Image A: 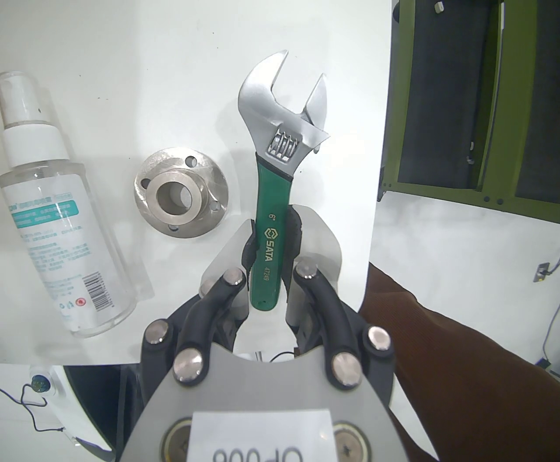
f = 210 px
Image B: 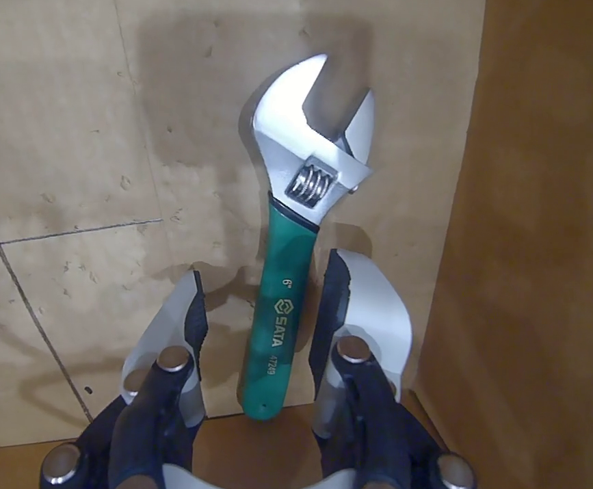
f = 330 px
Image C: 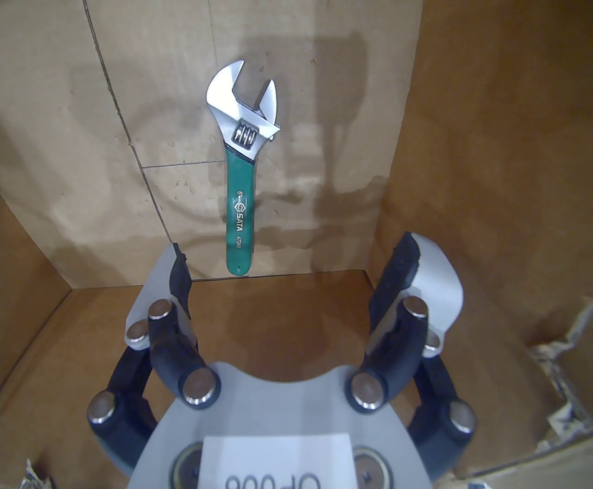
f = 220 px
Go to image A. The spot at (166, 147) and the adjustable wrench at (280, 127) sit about 0.08 m from each other.
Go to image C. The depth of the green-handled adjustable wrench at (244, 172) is 0.15 m.
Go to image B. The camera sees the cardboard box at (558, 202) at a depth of 0.09 m.
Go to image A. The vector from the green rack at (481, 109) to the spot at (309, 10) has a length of 0.92 m.
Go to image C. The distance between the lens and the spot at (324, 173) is 0.16 m.
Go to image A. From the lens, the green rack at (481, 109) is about 0.64 m away.
